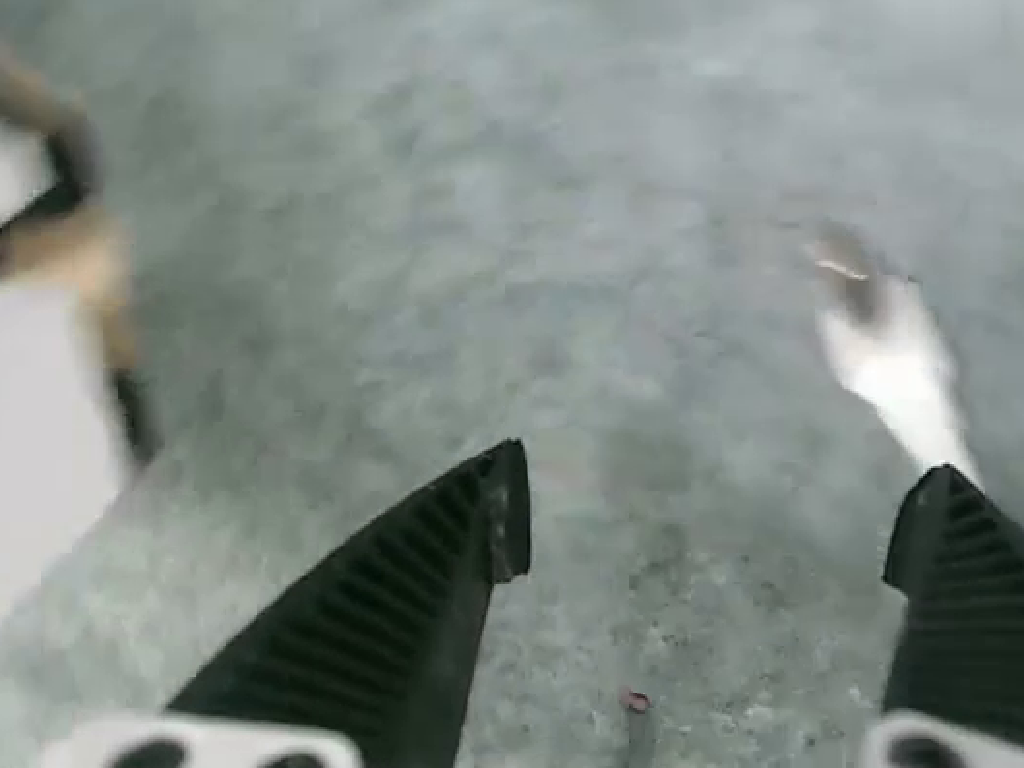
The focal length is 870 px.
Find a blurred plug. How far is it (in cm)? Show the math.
Pixel: (891, 360)
Edge pixels: (840, 386), (943, 336)
Span in the image = √((943 - 840)² + (386 - 336)²) = 114 px
Real span ≈ 1.9 cm
Depth = focal length · real span / span in the image = 870 · 1.9 / 114 = 14.5 cm
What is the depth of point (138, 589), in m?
0.192
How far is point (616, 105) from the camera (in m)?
0.137
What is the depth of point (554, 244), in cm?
14.8
